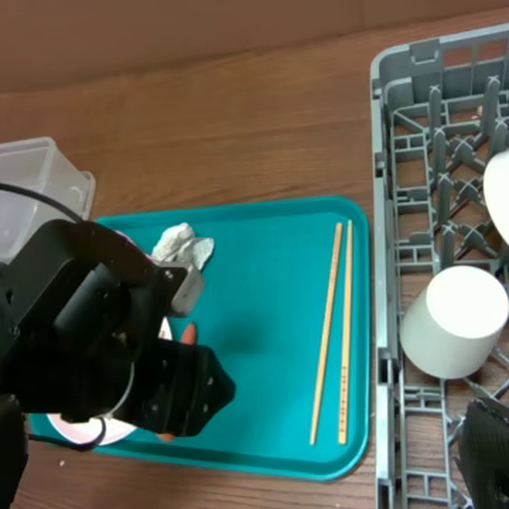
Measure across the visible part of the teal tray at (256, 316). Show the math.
Physical span ≈ 30.3 cm
Edges: (232, 470), (237, 205)
Apparent span = √((237 - 232)² + (470 - 205)²) = 265 px
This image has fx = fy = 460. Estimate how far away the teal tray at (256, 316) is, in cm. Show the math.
Distance = focal length × physical span / apparent span = 460 × 30.3 / 265 = 52.6 cm
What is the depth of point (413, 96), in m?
0.533
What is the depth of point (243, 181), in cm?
61.6
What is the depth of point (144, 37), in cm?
74.0
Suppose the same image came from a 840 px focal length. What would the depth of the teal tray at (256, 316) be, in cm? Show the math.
Distance = focal length × physical span / apparent span = 840 × 30.3 / 265 = 96.0 cm
